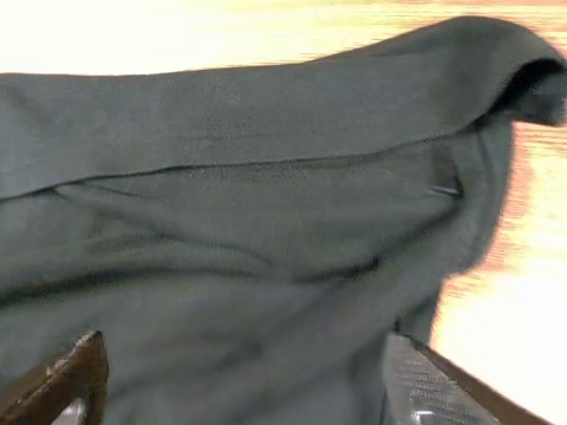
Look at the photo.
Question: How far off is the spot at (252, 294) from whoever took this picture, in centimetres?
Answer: I'd estimate 18.3 cm.

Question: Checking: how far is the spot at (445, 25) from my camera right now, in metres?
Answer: 0.196 m.

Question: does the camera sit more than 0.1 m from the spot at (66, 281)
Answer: yes

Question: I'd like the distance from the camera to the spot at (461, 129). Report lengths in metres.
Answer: About 0.182 m from the camera.

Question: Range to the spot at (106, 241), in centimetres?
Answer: I'd estimate 20.6 cm.

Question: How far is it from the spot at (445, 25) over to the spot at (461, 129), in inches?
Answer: The distance is about 2.2 in.

